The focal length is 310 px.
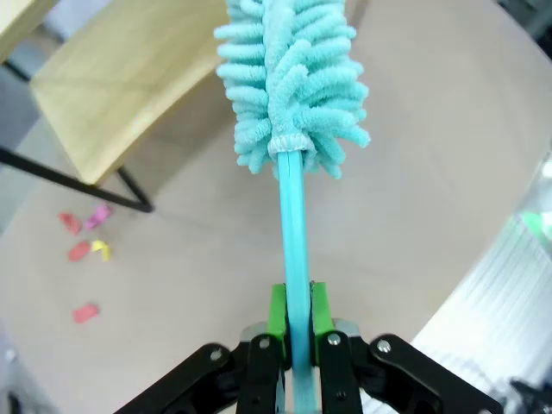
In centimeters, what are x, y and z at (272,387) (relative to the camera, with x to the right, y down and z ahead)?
(-0.2, 5.1, 8.2)

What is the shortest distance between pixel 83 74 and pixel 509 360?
2.957 feet

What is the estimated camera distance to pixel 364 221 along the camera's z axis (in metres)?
0.416

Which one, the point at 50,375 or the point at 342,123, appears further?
the point at 50,375

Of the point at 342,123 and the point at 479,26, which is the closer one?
the point at 342,123

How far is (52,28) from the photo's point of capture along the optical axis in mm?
410

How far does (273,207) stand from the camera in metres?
0.419

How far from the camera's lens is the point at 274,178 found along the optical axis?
1.392 ft

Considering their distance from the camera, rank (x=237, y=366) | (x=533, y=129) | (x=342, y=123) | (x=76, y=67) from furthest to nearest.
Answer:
(x=533, y=129) > (x=76, y=67) > (x=342, y=123) > (x=237, y=366)

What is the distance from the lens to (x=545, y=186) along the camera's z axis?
53.3 cm

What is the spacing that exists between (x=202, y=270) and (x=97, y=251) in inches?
6.62

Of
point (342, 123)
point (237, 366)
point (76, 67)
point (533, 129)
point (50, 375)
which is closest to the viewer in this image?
point (237, 366)

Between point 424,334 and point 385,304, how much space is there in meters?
0.211

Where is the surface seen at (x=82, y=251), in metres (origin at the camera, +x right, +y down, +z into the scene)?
(-0.300, 0.059, 0.412)

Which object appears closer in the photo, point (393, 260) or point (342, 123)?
point (342, 123)

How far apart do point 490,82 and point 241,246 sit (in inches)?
20.43

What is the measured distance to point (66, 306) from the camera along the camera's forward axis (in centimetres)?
40.0

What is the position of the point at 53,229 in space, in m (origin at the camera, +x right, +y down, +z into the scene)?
(-0.364, 0.028, 0.416)

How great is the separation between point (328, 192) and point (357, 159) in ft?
0.210

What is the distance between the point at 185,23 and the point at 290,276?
30.1 centimetres

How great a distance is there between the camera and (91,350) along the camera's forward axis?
39.2 centimetres

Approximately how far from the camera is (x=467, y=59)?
0.450 metres

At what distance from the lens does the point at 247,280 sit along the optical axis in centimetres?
40.7
